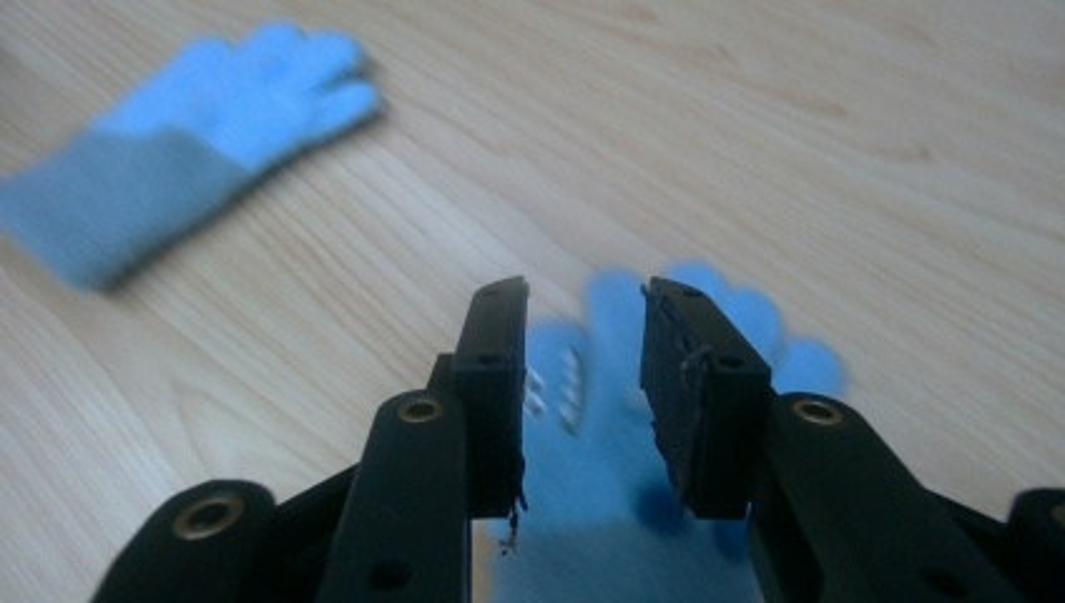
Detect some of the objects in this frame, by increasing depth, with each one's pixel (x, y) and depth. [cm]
blue glove: [604, 521], 13.4 cm
blue glove: [164, 162], 17.9 cm

